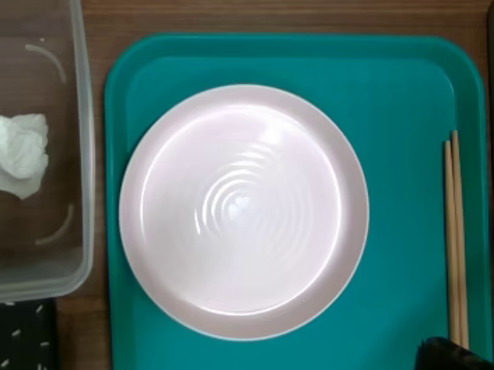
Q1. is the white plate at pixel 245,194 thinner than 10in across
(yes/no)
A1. yes

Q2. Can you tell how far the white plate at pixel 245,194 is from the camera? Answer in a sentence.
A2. The white plate at pixel 245,194 sits 34.8cm from the camera.

